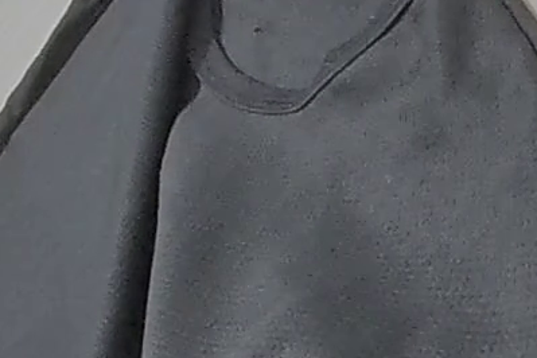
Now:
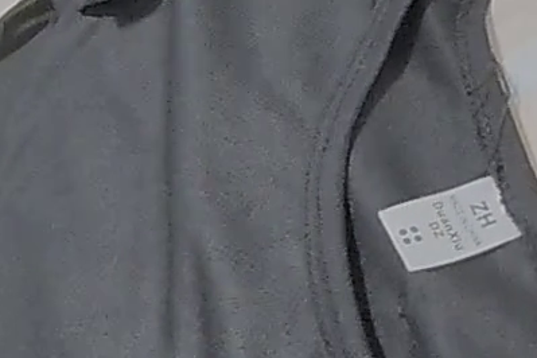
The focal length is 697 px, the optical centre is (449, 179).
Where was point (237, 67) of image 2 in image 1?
[268, 3]
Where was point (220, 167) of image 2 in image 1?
[272, 82]
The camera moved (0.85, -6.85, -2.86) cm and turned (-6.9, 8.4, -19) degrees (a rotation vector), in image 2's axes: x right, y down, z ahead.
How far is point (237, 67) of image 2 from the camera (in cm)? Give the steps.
Same point in image 1: (268, 3)
Lens distortion: too large to triangulate
Depth by eye ≈ 23.8 cm
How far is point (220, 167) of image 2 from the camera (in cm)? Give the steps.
Same point in image 1: (272, 82)
Lens distortion: too large to triangulate
Depth by eye ≈ 21.7 cm
